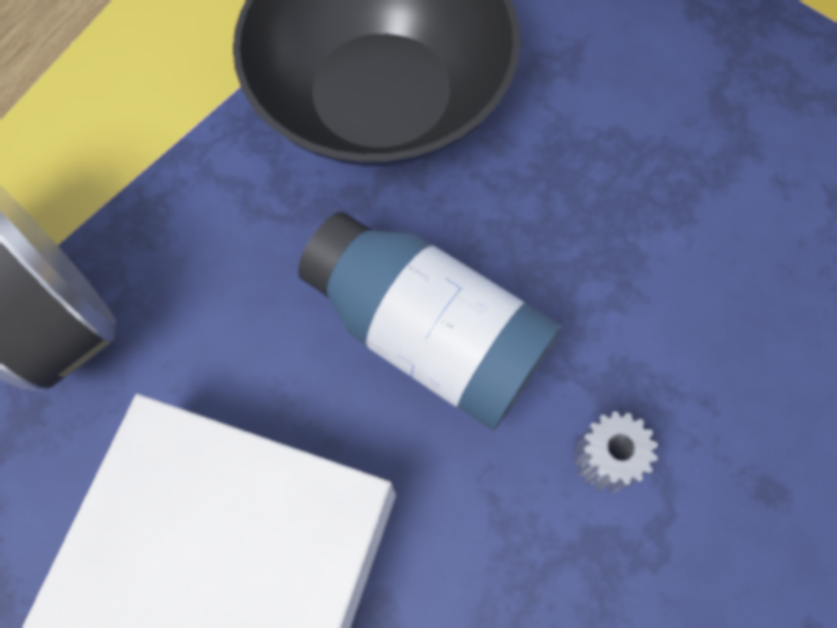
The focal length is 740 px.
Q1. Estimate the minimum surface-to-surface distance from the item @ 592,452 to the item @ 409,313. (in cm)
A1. approx. 2.6 cm

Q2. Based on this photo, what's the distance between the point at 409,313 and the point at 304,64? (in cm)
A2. approx. 14.1 cm

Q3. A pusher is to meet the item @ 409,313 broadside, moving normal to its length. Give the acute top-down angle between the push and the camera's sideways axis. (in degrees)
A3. approx. 52°

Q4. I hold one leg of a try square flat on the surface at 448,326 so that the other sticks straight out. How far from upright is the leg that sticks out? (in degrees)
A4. approx. 16°

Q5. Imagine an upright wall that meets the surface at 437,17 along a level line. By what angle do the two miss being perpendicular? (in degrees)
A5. approx. 45°

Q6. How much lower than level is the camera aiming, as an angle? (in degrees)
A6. approx. 69°

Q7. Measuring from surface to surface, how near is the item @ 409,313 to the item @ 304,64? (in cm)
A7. approx. 1.9 cm

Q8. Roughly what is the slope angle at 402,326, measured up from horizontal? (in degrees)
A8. approx. 39°

